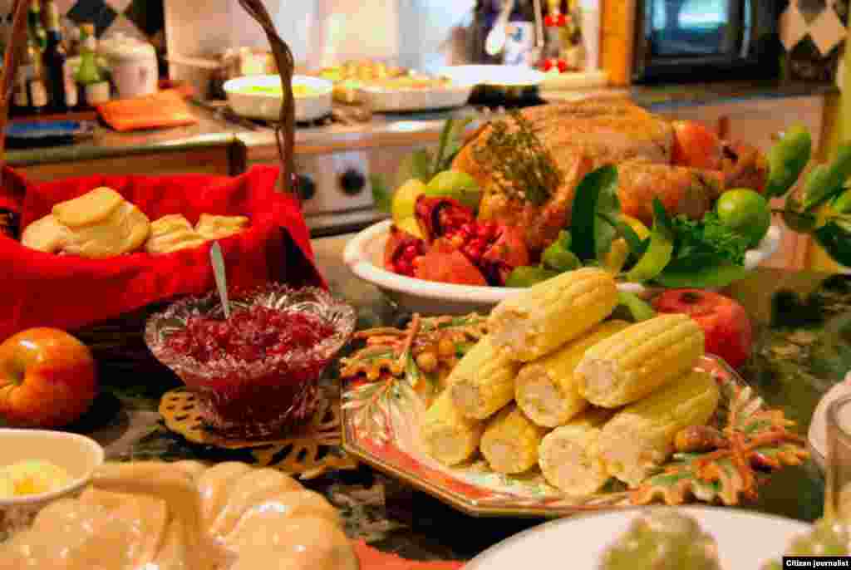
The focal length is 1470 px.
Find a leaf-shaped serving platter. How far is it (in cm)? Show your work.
Location: (532, 496)
Opposite edges: (345, 421), (801, 462)
Size in pixels = √((801 − 345)² + (462 − 421)²) = 458 px
Real size ≈ 36.1 cm
Depth = focal length × real size / size in pixels = 1470 × 36.1 / 458 = 115.9 cm
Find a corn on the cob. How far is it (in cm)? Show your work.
Location: (553, 313)
Opposite edges: (494, 341), (615, 284)
Size in pixels = √((615 − 494)² + (341 − 284)²) = 134 px
Real size ≈ 10.7 cm
Depth = focal length × real size / size in pixels = 1470 × 10.7 / 134 = 117.4 cm
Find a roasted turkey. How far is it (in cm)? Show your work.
Location: (597, 149)
Opposite edges: (452, 167), (758, 156)
Size in pixels = √((758 − 452)² + (167 − 156)²) = 306 px
Real size ≈ 34.3 cm
Depth = focal length × real size / size in pixels = 1470 × 34.3 / 306 = 164.8 cm
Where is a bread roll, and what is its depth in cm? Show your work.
Location: (90, 226)
Opposite edges: (23, 235), (147, 219)
Size in pixels = √((147 − 23)² + (235 − 219)²) = 125 px
Real size ≈ 11.9 cm
Depth = focal length × real size / size in pixels = 1470 × 11.9 / 125 = 139.9 cm
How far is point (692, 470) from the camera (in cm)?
109.7
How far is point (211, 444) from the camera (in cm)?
125.7
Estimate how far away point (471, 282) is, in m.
1.45
